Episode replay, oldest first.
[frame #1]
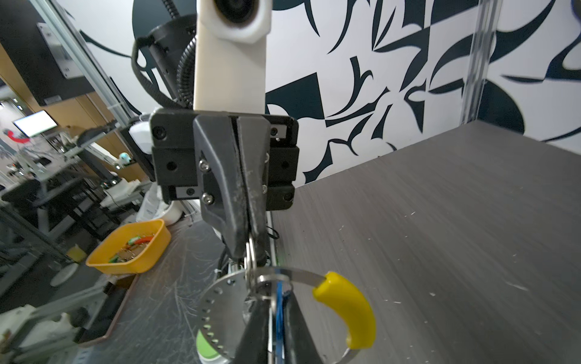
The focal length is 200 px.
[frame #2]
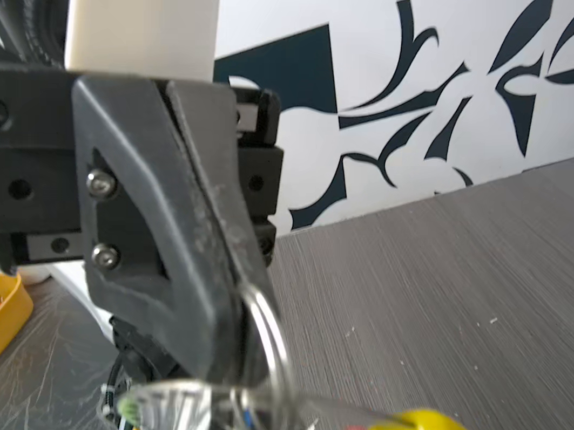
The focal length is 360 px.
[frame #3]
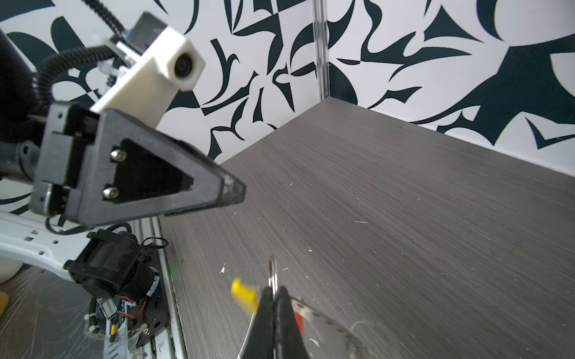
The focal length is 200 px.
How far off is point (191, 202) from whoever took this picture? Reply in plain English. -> That's 4.9 inches.
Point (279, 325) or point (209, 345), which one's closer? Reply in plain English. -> Point (279, 325), by the look of it.
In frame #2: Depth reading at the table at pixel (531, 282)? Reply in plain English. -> It's roughly 19.5 inches from the lens.
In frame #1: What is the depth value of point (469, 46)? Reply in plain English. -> Its depth is about 23.6 inches.
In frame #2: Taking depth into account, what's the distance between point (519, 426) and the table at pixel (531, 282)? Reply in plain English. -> About 7.2 inches.
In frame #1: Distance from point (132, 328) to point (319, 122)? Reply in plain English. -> Just about 28.3 inches.
